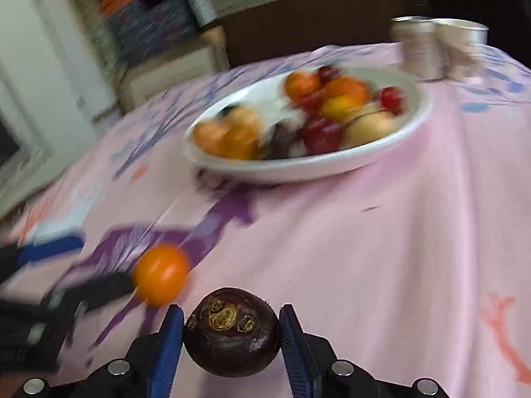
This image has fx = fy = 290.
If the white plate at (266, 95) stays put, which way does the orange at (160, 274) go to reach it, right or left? Right
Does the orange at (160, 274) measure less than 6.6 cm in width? Yes
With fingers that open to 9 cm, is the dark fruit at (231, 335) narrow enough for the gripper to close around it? Yes
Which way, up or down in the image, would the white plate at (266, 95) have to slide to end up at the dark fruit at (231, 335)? Down
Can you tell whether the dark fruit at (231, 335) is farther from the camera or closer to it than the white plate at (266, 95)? Closer
